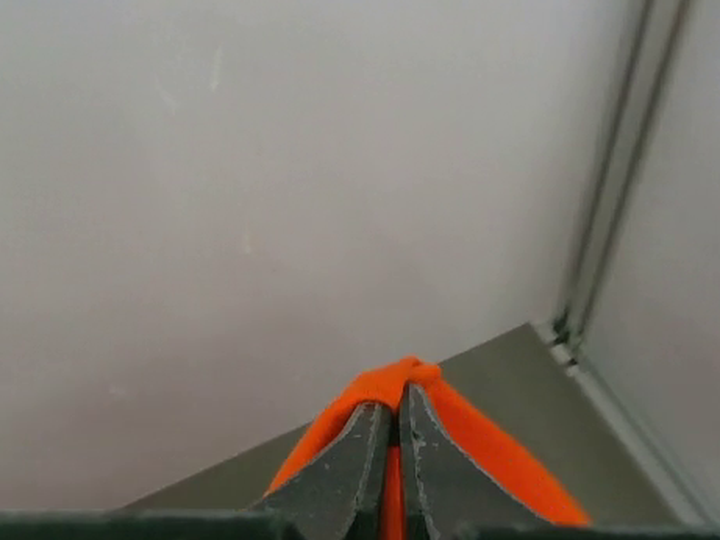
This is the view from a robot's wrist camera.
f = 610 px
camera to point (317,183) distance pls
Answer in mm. 402 millimetres.
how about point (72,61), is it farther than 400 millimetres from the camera No.
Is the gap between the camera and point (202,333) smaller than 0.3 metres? No.
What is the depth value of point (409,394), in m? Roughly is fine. 0.13 metres.
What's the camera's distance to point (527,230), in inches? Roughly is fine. 21 inches.
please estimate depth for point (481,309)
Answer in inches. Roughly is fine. 24 inches.
